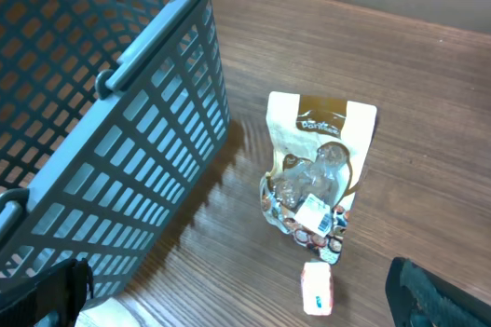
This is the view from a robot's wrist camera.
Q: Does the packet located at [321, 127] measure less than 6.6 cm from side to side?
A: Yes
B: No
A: B
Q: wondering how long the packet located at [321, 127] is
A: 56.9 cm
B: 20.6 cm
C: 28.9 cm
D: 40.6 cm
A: B
